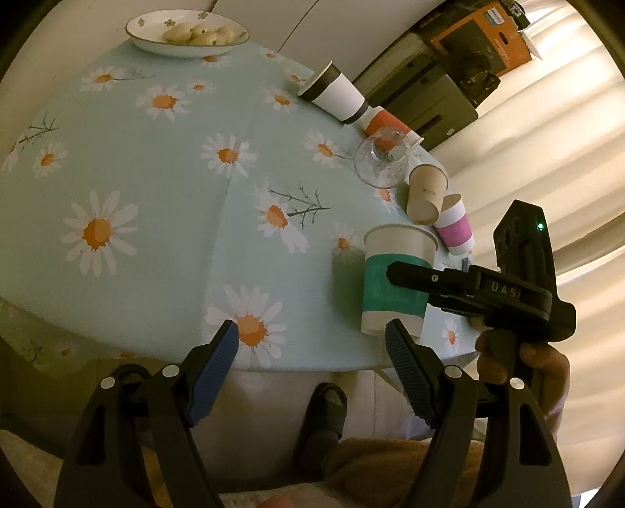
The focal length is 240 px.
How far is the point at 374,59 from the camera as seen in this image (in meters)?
1.05

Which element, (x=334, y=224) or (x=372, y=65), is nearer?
(x=334, y=224)

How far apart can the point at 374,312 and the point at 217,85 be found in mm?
309

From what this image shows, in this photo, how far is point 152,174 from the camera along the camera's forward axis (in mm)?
152

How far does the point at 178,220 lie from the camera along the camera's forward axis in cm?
15.7

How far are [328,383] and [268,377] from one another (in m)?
0.18

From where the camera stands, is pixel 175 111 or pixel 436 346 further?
pixel 436 346

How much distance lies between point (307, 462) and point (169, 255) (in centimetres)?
58.1

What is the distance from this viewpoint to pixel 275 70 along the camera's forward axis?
0.30 m

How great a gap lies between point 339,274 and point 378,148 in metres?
0.21

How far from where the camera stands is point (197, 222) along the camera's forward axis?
165mm

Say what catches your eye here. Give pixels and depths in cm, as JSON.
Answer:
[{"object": "cup", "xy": [386, 297], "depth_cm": 18.7}]

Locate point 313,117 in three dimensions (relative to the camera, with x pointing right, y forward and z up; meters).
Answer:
(-0.001, 0.299, 0.205)

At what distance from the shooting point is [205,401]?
0.07m

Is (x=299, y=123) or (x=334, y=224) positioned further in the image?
(x=299, y=123)

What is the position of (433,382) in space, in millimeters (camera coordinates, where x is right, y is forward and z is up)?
(42, 70, -43)

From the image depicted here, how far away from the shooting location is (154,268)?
13.7cm

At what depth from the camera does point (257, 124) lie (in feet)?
0.77
